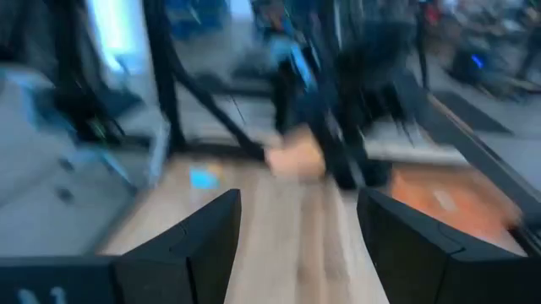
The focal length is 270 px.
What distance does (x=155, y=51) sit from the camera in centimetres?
55.3

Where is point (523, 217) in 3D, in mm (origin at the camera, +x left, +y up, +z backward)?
(-485, -123, -525)

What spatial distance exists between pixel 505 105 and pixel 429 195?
4.70 metres

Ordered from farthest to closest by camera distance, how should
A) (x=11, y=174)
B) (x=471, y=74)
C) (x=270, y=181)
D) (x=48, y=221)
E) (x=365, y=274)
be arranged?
(x=471, y=74) > (x=11, y=174) > (x=48, y=221) > (x=270, y=181) > (x=365, y=274)

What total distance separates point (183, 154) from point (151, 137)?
0.11m

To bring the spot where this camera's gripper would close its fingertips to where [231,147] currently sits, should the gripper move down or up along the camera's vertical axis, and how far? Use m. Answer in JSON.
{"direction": "up", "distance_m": 0.037}

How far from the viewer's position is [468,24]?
4.35 metres

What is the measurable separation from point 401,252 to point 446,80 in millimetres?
5716

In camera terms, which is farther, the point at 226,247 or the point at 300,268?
the point at 300,268

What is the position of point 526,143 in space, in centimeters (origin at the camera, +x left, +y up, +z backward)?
(-278.0, 12.4, -297.8)

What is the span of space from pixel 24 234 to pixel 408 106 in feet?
6.44

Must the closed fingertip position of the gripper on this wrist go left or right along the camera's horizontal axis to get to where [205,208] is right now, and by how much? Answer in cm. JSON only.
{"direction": "left", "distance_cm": 3.2}

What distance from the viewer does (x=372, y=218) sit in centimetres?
9.1

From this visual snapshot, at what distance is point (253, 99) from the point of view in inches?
41.38

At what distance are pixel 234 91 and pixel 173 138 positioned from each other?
1.341 feet

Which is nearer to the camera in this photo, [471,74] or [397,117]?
[397,117]

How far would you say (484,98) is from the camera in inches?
168.03

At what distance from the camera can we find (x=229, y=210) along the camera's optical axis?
0.282 feet

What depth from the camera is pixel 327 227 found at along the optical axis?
1.701ft

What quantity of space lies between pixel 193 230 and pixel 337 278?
415mm

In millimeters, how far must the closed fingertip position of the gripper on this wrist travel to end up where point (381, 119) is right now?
214

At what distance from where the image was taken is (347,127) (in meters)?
0.29

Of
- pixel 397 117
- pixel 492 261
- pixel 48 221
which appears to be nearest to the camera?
pixel 492 261

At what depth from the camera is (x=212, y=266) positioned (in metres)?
0.07

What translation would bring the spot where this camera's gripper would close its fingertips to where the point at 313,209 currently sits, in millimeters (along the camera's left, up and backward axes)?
(-71, -94, -452)

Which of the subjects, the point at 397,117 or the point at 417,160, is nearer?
the point at 397,117

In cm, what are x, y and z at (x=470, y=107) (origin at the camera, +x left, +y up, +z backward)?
(-275.6, 65.4, -379.1)
